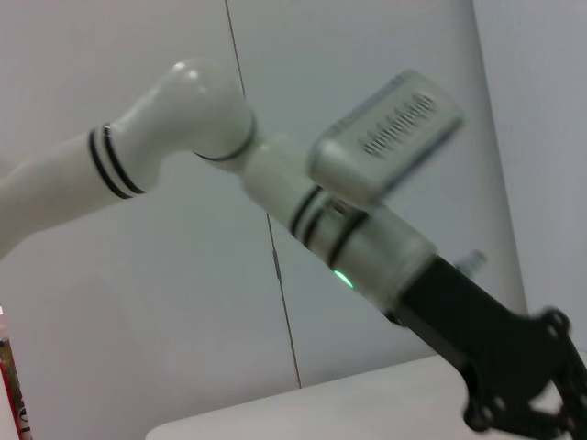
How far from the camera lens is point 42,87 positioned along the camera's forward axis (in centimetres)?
74.9

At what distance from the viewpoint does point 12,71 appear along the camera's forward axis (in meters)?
0.741

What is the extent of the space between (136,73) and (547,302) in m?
0.670

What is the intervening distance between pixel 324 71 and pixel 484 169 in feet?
0.946

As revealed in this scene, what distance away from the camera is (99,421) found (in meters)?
0.784

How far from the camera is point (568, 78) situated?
69.3 centimetres

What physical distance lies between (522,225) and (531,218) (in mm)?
27

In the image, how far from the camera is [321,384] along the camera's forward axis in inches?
31.51

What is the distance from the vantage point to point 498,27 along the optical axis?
79.2cm

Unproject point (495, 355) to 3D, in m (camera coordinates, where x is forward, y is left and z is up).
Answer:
(0.325, -0.114, -0.077)

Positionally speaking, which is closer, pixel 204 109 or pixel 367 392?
pixel 204 109

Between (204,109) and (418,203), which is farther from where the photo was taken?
(418,203)

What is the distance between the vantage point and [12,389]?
1.957 metres

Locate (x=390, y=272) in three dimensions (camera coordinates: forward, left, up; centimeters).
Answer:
(34.4, -5.6, -3.1)

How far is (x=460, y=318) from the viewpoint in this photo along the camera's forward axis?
0.333 meters

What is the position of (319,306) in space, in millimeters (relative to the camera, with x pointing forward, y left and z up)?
(828, -30, -127)

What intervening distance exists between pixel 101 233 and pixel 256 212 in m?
0.217

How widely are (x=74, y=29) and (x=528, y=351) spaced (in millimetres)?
695

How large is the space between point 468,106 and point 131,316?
583mm

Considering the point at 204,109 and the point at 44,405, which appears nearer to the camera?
the point at 204,109

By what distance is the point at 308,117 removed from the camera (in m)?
0.812
